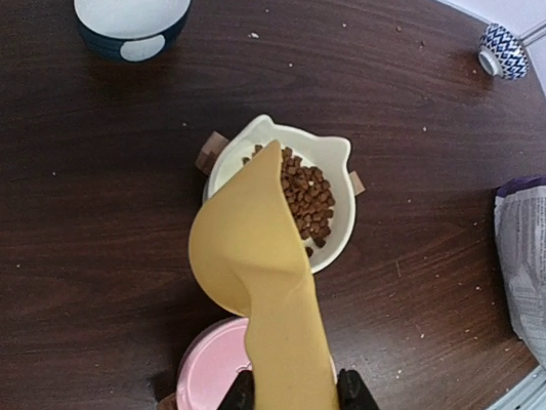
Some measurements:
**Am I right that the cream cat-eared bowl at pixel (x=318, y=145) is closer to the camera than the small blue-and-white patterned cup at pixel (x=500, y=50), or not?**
yes

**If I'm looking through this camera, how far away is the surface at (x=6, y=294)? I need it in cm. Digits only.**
22.9

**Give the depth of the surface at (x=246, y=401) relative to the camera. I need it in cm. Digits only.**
7.4

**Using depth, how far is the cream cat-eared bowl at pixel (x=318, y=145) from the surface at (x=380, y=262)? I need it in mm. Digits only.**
151

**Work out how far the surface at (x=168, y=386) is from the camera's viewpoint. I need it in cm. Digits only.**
26.0

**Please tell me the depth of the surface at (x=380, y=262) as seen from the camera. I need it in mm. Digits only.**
357

